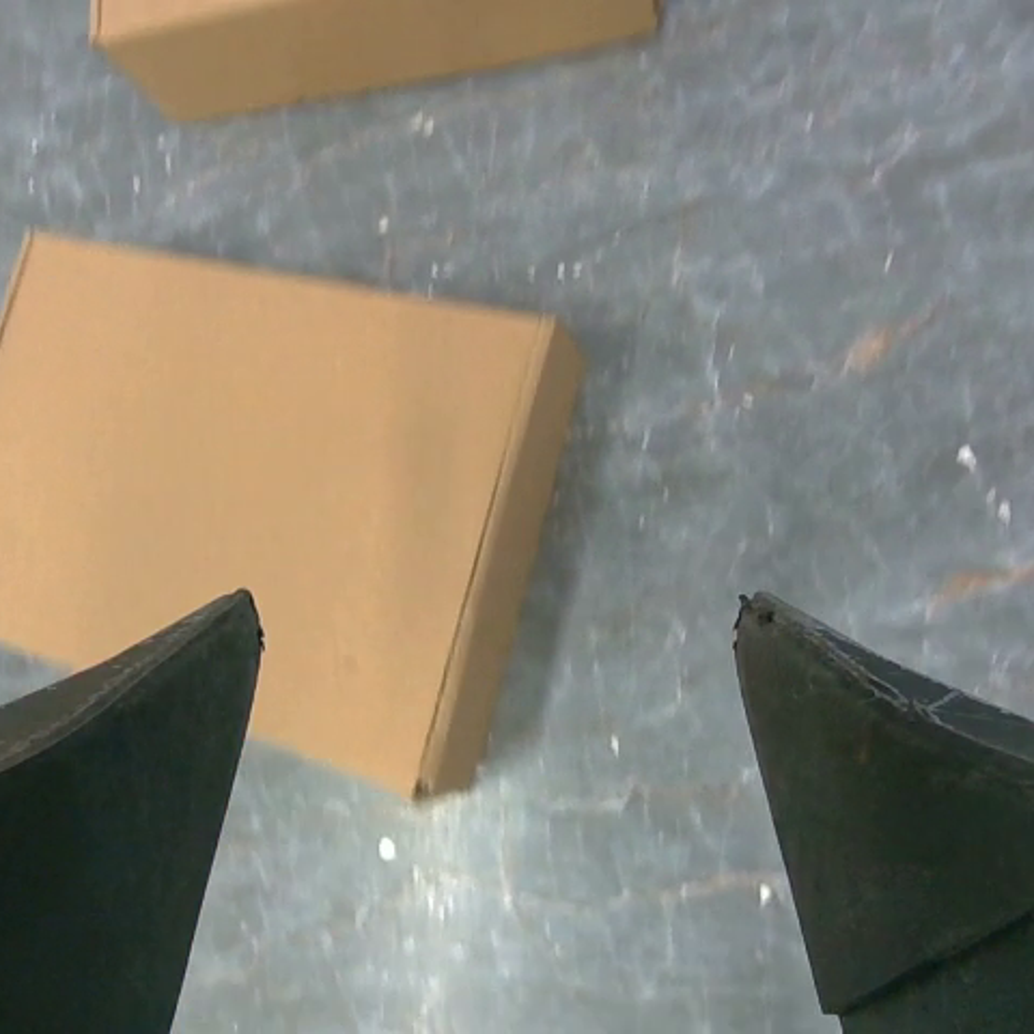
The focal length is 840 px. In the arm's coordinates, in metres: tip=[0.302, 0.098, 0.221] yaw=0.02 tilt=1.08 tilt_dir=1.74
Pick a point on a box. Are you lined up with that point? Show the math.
Box: pixel (194, 429)
Spot straight below the gripper: (640, 644)
Offset right in the image ≈ -0.170 m
Offset up in the image ≈ 0.087 m
Image right, in the arm's axes = (cos(yaw), sin(yaw)) = (cos(0.02), sin(0.02)) = (1.000, 0.020)
Image up, in the arm's axes = (-sin(yaw), cos(yaw)) = (-0.020, 1.000)
Move = offset right · image right + offset up · image up = -0.170 · (1.000, 0.020) + 0.087 · (-0.020, 1.000) = (-0.172, 0.084) m
Target = tip + move = (0.302, 0.098) + (-0.172, 0.084) = (0.130, 0.182) m
Length of the move = √((-0.172)² + 0.084²) = 0.191 m
Lined up (within 0.02 m)? 0.191 ≥ 0.02, so no
